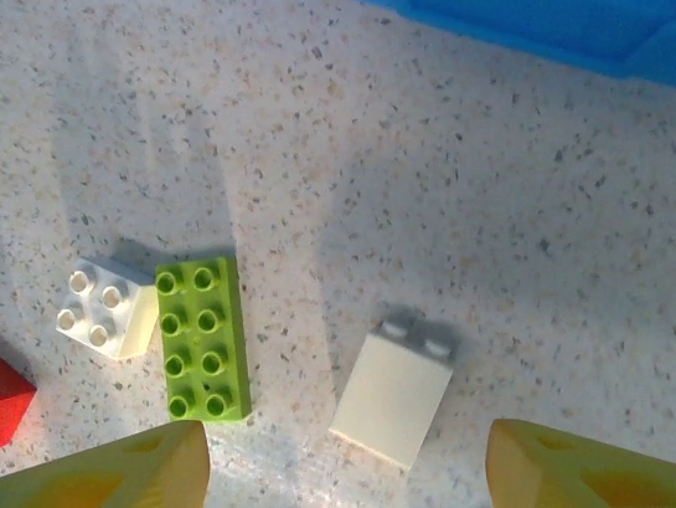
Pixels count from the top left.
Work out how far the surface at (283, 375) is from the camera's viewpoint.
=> approx. 19.0 centimeters
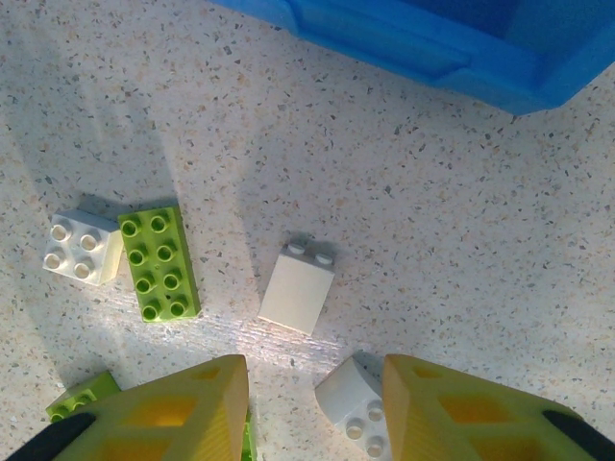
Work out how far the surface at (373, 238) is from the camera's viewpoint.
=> approx. 21.0 centimeters
